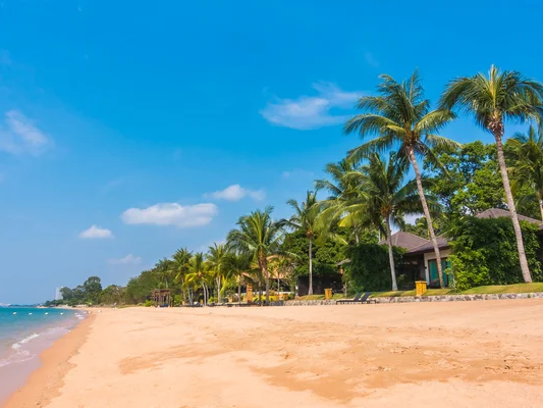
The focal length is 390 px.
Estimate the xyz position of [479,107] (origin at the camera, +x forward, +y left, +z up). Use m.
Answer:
(16.61, -8.79, 4.07)

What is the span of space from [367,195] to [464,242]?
20.0ft

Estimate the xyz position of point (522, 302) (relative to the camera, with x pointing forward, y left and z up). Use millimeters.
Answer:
(11801, -7505, -2951)

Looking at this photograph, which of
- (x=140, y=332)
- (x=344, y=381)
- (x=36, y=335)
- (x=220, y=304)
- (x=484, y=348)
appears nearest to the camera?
(x=344, y=381)

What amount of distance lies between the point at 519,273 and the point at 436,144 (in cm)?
724

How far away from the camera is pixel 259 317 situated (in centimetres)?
1583

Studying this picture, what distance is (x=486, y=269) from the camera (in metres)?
16.2

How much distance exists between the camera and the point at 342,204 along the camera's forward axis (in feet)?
75.8

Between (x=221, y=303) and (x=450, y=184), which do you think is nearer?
(x=450, y=184)

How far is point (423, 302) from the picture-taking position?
1587 centimetres

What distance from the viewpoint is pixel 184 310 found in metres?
31.5

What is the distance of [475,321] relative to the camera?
9009 mm

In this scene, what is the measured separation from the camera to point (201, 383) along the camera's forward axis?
568 cm

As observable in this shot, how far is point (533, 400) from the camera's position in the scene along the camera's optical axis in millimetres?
3577

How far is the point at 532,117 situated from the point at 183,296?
4927 centimetres

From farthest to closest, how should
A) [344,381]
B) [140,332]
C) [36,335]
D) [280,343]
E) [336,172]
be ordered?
[336,172] > [36,335] > [140,332] > [280,343] > [344,381]

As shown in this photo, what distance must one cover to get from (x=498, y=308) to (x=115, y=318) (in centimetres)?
2636

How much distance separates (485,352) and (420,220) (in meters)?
42.1

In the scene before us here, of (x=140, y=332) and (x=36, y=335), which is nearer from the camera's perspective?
(x=140, y=332)

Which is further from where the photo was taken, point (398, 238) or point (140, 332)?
point (398, 238)

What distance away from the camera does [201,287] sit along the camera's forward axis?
5007 cm

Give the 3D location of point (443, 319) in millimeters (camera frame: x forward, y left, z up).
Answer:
(9883, -4341, -2923)

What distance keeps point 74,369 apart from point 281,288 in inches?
1572
